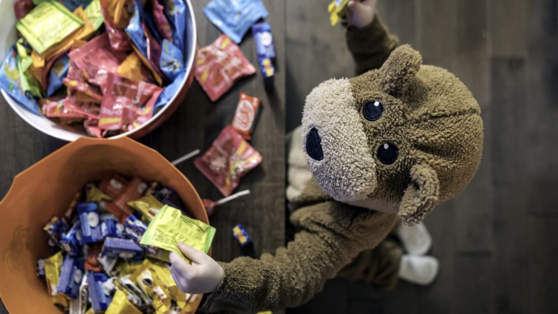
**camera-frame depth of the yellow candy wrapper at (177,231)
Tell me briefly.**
Looks like 65 centimetres.

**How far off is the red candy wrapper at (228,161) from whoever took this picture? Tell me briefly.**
79 centimetres from the camera.

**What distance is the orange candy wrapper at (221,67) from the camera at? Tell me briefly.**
Its depth is about 79 centimetres.

